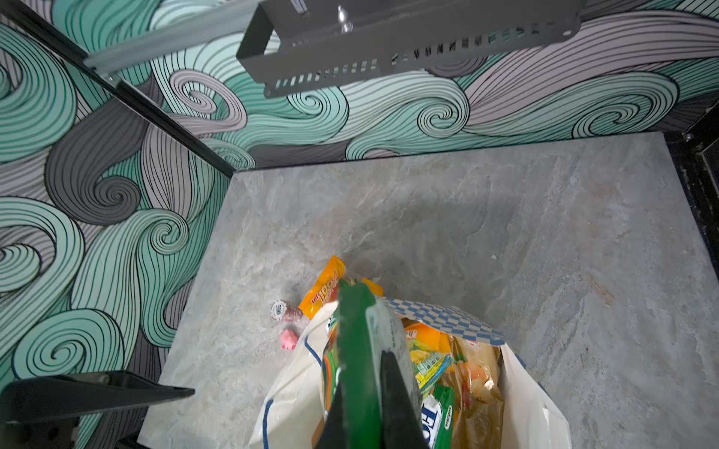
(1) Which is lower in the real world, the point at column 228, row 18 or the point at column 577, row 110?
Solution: It's the point at column 577, row 110.
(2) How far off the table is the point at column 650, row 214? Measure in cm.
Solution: Its height is 0.0 cm.
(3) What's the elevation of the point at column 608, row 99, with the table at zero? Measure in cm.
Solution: It's 7.9 cm up.
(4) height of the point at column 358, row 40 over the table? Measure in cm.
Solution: Its height is 38.1 cm.
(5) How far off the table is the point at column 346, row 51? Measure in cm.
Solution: It's 37.2 cm up.
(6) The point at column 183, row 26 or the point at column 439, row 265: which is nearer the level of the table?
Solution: It's the point at column 439, row 265.
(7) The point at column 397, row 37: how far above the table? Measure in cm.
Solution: Its height is 37.3 cm.
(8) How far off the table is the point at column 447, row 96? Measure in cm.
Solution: Its height is 13.3 cm.
